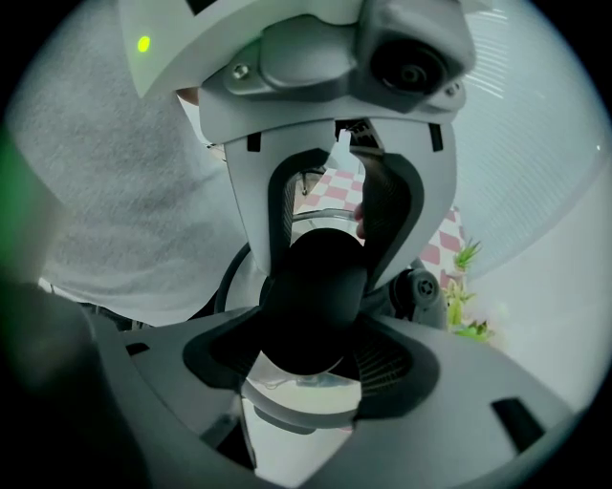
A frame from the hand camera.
Input: Farther one, pixel (x=395, y=198) or pixel (x=376, y=286)? Answer in a sentence.
Output: From the camera's viewpoint, the farther of pixel (x=395, y=198) and pixel (x=376, y=286) is pixel (x=376, y=286).
Input: Farther one, pixel (x=415, y=175) or pixel (x=254, y=209)? Answer in a sentence.
Output: From the camera's viewpoint, the farther of pixel (x=415, y=175) and pixel (x=254, y=209) is pixel (x=254, y=209).
Input: Farther one, pixel (x=380, y=208) or pixel (x=423, y=207)? Answer in a sentence.
Output: From the camera's viewpoint, the farther of pixel (x=380, y=208) and pixel (x=423, y=207) is pixel (x=380, y=208).
Input: What's the z-distance of pixel (x=246, y=211) from the camera? (in centimetres) Answer in a sentence.
Output: Pixel (x=246, y=211) appears at a camera distance of 8.6 cm.
